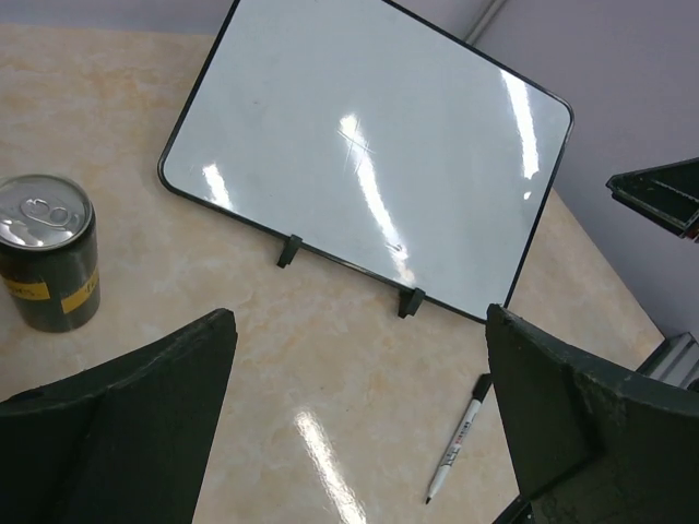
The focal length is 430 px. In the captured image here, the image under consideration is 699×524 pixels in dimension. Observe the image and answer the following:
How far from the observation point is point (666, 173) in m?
0.384

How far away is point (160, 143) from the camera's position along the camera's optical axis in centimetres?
47.6

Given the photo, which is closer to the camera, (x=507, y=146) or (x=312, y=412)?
(x=312, y=412)

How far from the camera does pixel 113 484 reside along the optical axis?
0.236 feet

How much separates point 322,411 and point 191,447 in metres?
0.321

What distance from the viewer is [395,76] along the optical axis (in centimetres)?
48.2

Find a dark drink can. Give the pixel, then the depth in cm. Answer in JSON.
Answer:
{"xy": [49, 254], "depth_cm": 24.0}

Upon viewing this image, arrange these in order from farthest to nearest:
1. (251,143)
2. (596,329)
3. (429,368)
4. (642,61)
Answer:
(642,61) > (596,329) > (429,368) > (251,143)

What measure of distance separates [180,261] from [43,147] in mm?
175

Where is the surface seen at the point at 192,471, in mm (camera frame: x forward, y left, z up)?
(104, 40, -51)

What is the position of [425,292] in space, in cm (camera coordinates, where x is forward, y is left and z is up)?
(48.7, -8.0, -3.3)

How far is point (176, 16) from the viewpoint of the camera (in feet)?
1.860

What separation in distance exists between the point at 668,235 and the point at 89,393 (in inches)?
35.63

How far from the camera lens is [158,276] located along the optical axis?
1.322 ft

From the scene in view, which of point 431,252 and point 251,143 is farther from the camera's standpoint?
point 431,252

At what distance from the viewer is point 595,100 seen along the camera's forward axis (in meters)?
0.778

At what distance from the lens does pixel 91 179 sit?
42.0cm

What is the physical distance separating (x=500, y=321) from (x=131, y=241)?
15.12 inches
